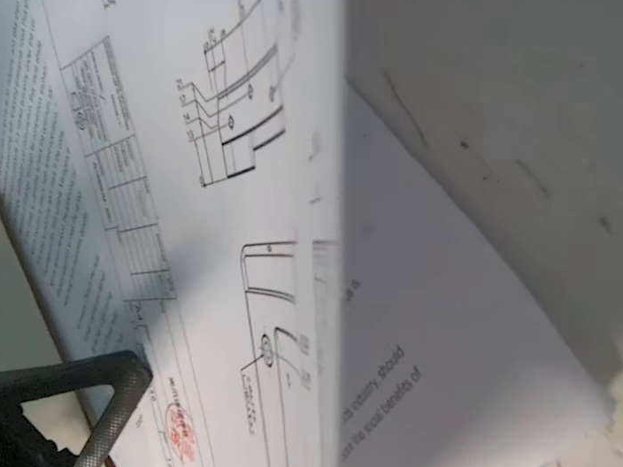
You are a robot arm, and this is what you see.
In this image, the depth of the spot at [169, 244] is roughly 20.0 centimetres.
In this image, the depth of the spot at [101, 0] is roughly 19.6 centimetres.
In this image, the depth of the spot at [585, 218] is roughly 10.5 centimetres.
